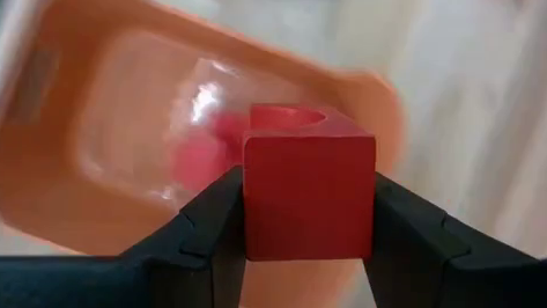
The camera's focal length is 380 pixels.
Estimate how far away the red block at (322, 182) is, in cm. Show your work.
Physical span ≈ 2.9 cm
Endpoints: (243, 182), (374, 182)
Span in the image = 374 - 243 = 131 px
Distance from the camera = focal length * physical span / span in the image = 380 * 2.9 / 131 = 8.4 cm
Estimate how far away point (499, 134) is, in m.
0.282
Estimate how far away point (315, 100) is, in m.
0.266
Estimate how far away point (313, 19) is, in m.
0.271
